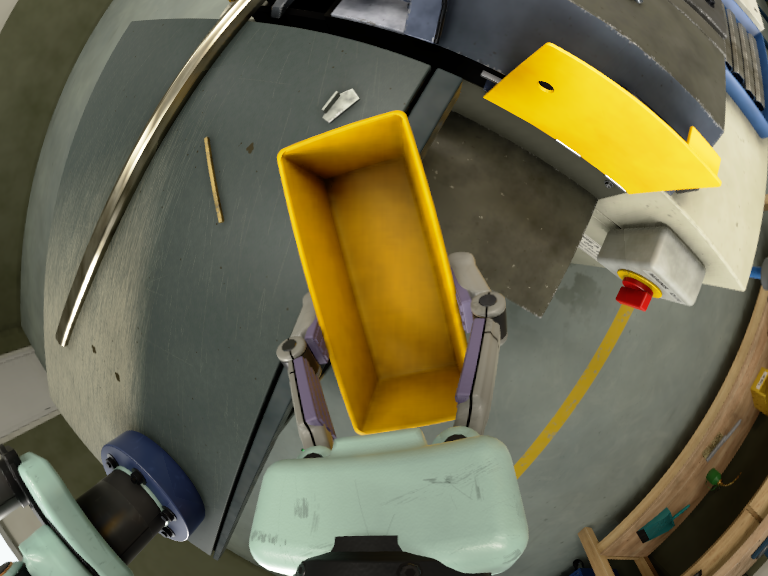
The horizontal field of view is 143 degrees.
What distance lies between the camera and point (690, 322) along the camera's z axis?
955mm

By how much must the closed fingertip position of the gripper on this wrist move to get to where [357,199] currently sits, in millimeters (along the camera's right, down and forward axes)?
(-16, -52, 29)

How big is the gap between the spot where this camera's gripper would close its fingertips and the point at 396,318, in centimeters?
3.7

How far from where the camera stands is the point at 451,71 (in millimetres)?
229

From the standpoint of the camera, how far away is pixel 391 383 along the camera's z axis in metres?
0.163

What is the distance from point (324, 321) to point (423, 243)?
0.226 feet

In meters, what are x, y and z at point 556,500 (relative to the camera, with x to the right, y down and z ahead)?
(0.892, 1.099, 1.152)

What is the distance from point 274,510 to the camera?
0.047m

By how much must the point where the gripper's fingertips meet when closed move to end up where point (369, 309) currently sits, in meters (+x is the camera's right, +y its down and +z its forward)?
(-0.010, 0.006, 0.036)

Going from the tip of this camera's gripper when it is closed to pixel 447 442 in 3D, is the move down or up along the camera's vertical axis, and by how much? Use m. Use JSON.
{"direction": "down", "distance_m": 0.025}

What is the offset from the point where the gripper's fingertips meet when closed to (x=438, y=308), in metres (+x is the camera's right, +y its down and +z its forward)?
(0.027, 0.005, 0.032)

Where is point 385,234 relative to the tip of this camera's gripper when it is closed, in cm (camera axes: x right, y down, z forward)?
(-0.1, -3.3, 3.0)

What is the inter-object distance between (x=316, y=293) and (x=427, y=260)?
0.066 metres

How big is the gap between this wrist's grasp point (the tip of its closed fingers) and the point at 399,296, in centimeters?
3.4

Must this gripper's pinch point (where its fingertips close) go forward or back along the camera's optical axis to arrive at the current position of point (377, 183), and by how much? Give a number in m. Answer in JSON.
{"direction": "forward", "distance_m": 0.027}

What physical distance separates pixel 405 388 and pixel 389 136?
12.1 cm

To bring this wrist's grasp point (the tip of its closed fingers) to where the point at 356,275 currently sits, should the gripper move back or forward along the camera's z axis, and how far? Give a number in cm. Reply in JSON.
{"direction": "forward", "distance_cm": 3.5}

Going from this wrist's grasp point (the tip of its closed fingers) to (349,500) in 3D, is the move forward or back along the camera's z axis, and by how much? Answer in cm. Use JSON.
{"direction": "back", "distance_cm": 8.2}

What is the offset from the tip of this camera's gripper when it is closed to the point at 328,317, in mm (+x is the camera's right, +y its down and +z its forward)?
(-25, 6, -6)

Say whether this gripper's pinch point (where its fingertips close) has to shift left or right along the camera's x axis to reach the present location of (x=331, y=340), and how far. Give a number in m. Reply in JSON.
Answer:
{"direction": "left", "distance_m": 0.023}
